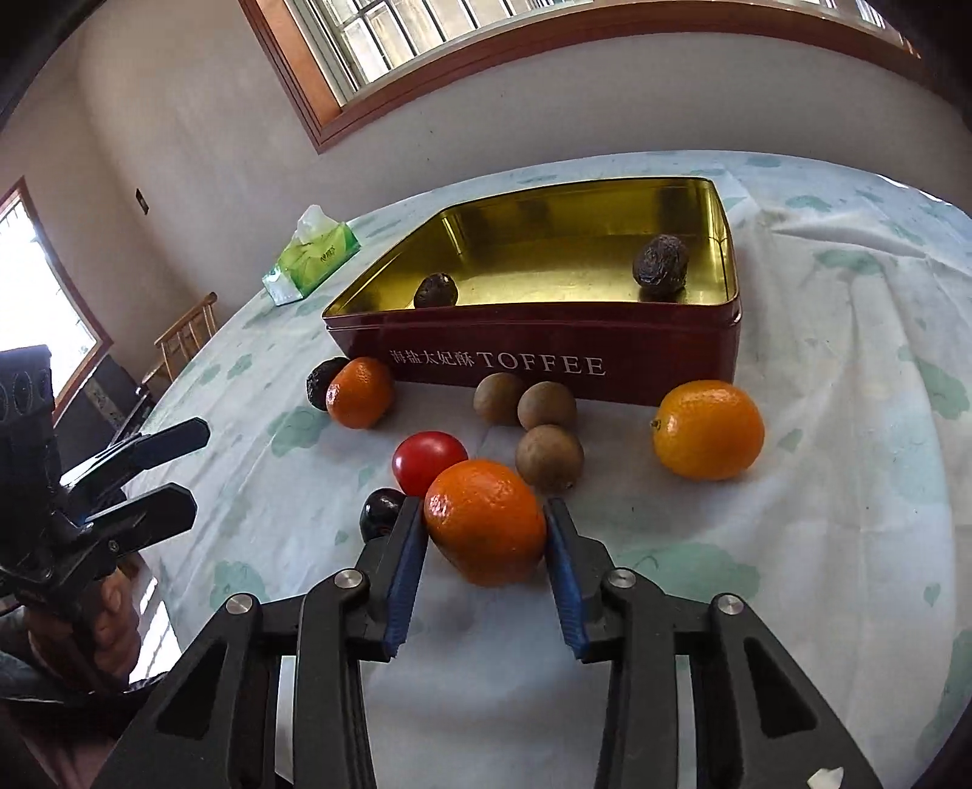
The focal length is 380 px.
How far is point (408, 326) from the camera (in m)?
0.182
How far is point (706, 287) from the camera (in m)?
0.188
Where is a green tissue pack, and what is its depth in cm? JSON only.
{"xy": [322, 242], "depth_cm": 46.3}
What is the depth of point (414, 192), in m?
0.799
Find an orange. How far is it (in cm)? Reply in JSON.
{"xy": [484, 516], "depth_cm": 9.7}
